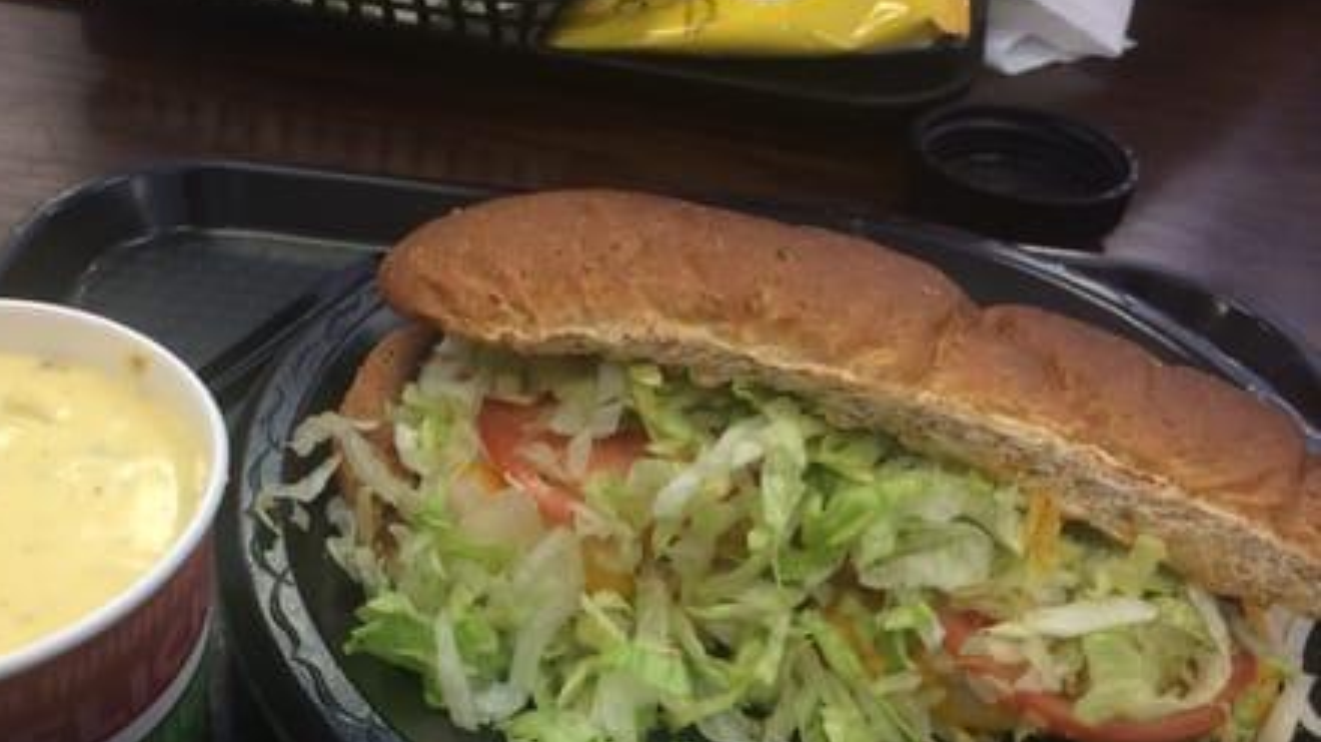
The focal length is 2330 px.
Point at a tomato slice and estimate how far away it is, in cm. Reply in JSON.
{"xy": [1109, 731], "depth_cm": 46.5}
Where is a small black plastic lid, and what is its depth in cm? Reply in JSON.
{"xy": [1022, 172], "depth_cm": 63.1}
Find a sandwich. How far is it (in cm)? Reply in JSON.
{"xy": [800, 527], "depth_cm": 48.4}
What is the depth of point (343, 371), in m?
0.51
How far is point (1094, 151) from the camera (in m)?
0.62
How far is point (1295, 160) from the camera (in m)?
0.69
